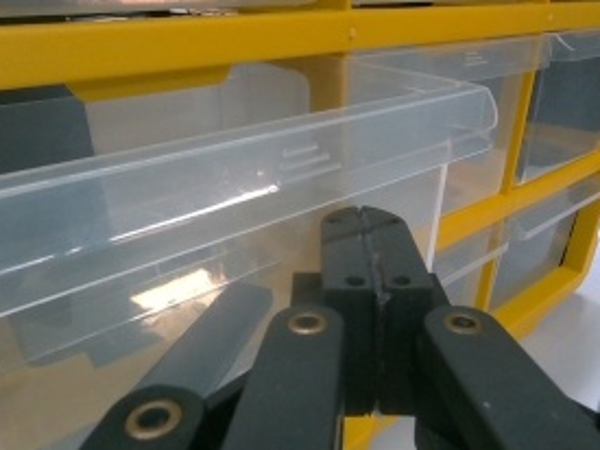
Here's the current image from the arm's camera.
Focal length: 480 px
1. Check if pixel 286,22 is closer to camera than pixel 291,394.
no
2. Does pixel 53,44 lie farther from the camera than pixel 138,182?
yes
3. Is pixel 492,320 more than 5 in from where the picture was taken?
no
